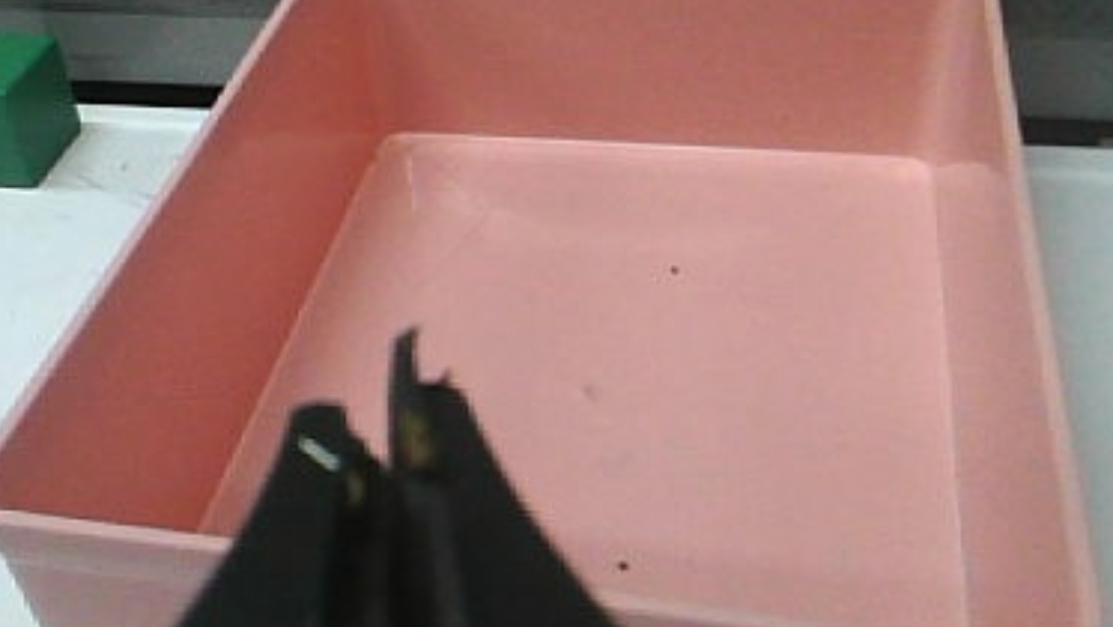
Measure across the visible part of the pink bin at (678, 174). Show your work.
True size: about 24.0 cm
Opposite edges: (136, 241), (1061, 409)
Size in the image = sqrt((1061 - 136)^2 + (409 - 241)^2) = 940 px
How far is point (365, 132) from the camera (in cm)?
60.1
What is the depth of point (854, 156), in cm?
57.1
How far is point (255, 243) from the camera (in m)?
0.493
